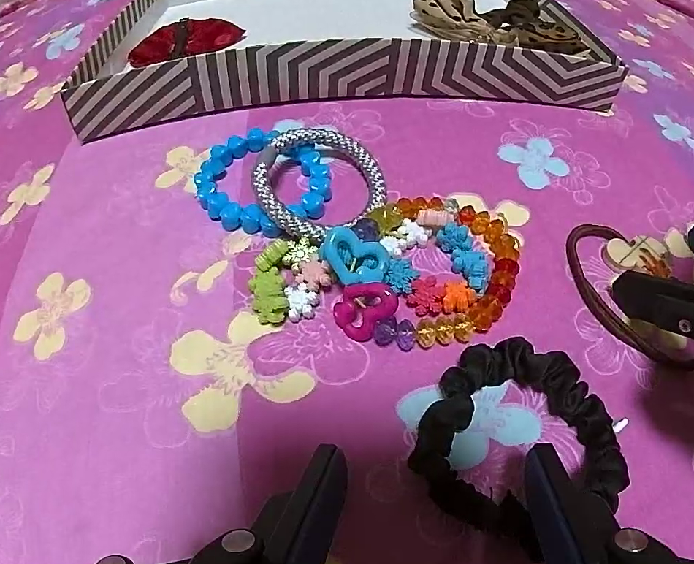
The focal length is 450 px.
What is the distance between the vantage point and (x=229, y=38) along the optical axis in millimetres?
277

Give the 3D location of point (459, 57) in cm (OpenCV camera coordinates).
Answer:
(5.3, -12.0, 21.0)

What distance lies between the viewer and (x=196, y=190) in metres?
0.19

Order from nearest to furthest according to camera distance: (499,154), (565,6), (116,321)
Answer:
(116,321)
(499,154)
(565,6)

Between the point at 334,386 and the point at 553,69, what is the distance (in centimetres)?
20.9

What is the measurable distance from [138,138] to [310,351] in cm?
16.4

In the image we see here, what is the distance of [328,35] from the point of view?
0.928 feet

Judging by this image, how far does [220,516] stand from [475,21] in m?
0.31

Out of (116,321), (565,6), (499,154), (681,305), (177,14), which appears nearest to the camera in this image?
(681,305)

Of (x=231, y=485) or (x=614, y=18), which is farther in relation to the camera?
(x=614, y=18)

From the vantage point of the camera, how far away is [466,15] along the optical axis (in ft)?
0.87

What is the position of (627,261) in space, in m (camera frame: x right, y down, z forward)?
(0.115, -0.012, 0.161)

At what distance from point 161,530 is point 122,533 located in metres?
0.01

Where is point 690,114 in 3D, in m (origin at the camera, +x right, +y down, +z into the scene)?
(0.260, -0.146, 0.262)

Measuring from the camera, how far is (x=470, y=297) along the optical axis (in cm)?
14.8

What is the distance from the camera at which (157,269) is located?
0.17 meters

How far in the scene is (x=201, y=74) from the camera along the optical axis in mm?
204

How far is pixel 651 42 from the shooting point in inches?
14.04

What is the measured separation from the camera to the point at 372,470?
12.2 cm

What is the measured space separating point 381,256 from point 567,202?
102 mm

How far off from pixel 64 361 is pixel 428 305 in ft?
0.45

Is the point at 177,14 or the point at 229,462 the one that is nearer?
the point at 229,462

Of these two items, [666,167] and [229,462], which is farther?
[666,167]
